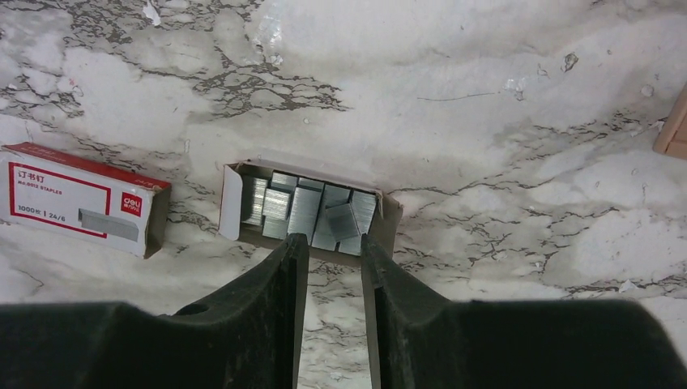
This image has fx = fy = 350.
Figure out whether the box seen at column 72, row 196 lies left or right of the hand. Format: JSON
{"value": "left"}
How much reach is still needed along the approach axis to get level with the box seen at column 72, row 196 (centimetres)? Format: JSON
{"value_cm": 2.1}
